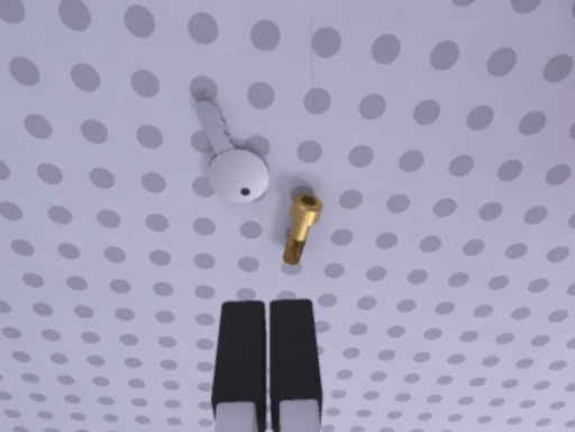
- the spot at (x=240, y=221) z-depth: 18.6 centimetres.
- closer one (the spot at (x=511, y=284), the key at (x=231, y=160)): The key at (x=231, y=160).
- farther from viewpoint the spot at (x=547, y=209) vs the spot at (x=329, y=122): The spot at (x=547, y=209).
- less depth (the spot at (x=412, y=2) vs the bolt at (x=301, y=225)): The spot at (x=412, y=2).
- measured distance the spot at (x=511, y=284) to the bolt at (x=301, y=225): 11.4 centimetres.
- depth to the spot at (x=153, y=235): 19.0 centimetres.
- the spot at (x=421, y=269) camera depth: 20.4 centimetres.
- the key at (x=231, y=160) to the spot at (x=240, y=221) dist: 3.2 centimetres.
